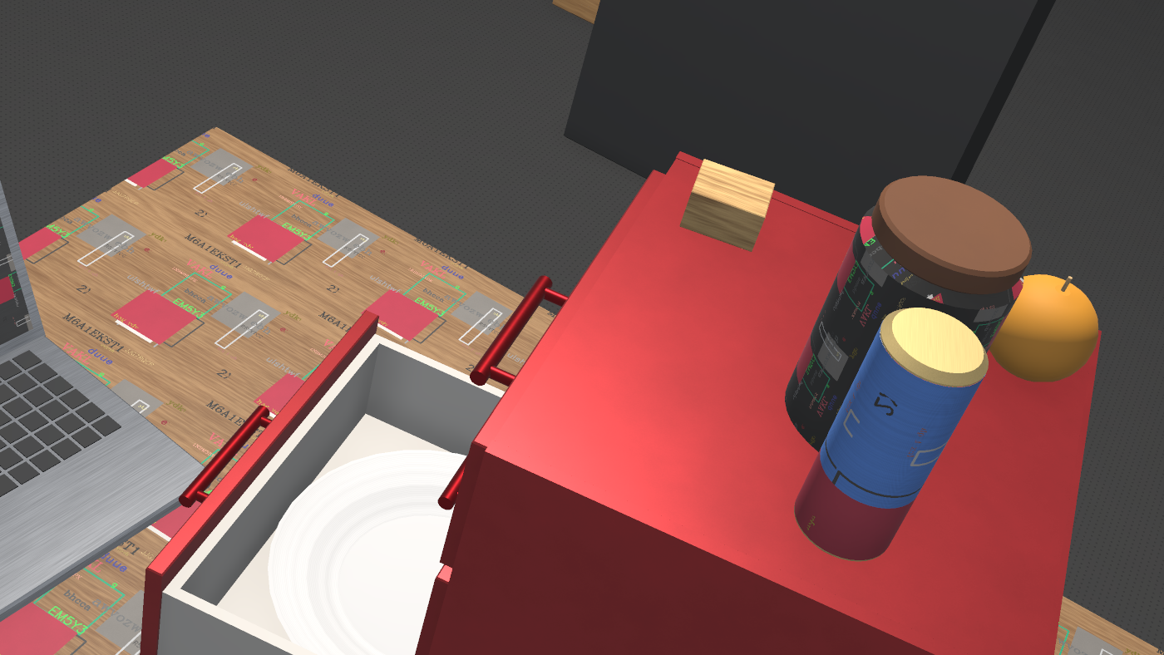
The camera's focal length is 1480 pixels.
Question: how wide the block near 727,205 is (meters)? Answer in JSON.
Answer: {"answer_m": 0.048}

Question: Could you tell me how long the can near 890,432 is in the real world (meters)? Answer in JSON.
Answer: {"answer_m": 0.138}

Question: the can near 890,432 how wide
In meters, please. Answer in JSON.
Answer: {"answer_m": 0.051}

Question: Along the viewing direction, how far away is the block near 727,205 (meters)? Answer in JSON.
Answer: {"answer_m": 0.926}

